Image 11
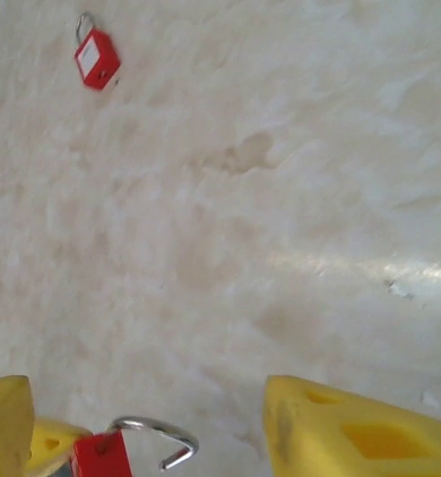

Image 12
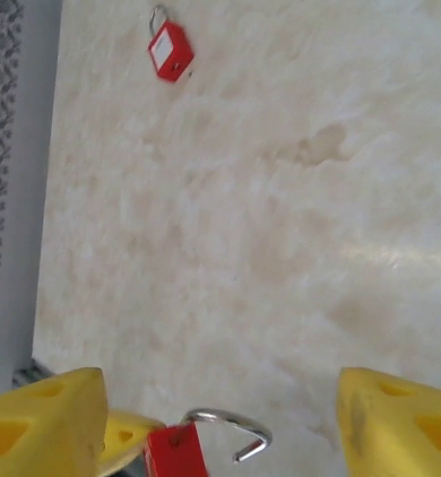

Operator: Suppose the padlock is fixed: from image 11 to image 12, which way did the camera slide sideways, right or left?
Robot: left
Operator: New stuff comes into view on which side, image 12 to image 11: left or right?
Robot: right
